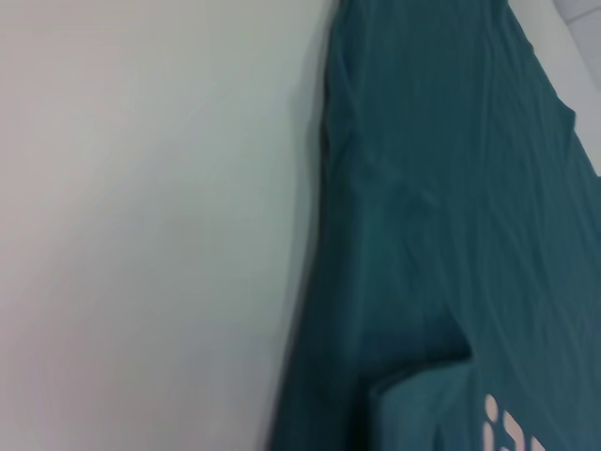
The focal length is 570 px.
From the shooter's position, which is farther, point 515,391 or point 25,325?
point 515,391

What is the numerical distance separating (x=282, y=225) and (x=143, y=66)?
0.075m

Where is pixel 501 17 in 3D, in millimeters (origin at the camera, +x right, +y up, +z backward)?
(200, 205, -558)

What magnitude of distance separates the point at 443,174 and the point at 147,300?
0.231m

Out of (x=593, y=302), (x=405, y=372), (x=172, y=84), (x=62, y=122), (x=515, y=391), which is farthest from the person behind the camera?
(x=593, y=302)

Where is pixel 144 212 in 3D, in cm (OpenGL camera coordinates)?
(-4.5, 0.5, -17.2)

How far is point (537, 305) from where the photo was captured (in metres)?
0.413

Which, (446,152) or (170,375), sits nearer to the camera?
(170,375)

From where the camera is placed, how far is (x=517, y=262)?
0.406 m

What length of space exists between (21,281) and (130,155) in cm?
5.1

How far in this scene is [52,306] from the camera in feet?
0.471

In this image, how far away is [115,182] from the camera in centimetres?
16.6

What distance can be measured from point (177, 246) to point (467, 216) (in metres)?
0.229

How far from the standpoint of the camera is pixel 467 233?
348 mm

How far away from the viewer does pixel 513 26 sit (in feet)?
1.926

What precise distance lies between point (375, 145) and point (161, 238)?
0.142 metres

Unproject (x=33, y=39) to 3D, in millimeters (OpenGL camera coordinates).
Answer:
(-71, 52, -157)

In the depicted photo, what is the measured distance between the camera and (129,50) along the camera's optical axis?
0.601 feet

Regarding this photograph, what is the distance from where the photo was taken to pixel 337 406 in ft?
0.675

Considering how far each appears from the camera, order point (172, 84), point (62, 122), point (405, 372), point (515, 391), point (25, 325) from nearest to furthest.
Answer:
1. point (25, 325)
2. point (62, 122)
3. point (172, 84)
4. point (405, 372)
5. point (515, 391)

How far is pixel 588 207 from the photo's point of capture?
0.631m

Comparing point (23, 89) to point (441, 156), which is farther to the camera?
point (441, 156)

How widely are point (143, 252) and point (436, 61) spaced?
28.8 cm
